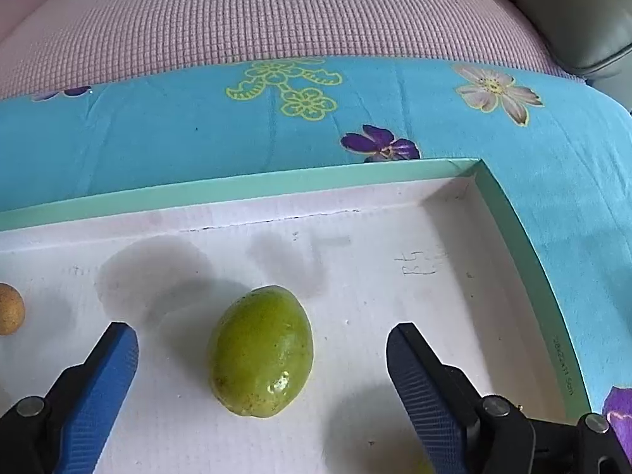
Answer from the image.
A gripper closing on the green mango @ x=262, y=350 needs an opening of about 38 millimetres.
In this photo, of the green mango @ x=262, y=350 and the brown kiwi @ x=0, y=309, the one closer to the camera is the green mango.
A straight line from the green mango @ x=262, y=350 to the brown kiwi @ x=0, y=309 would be 131 millimetres long.
